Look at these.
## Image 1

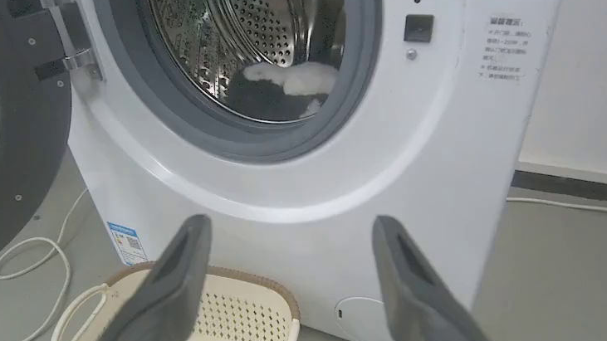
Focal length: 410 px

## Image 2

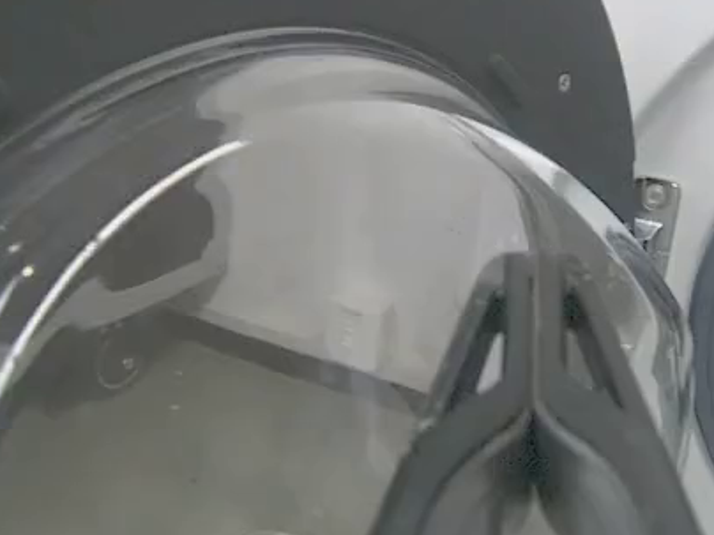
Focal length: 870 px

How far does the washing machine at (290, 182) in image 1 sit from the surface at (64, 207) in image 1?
0.789 m
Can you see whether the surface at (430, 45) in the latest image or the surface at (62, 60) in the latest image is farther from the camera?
the surface at (430, 45) in the latest image
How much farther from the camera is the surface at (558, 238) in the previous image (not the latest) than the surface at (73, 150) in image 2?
0.590 m
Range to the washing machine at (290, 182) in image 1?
0.502 m
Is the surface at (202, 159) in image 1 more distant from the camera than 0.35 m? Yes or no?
yes
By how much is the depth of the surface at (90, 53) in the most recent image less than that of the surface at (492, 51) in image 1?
0.116 m
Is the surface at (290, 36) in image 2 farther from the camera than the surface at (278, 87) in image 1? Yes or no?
no
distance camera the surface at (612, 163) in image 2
0.372 m
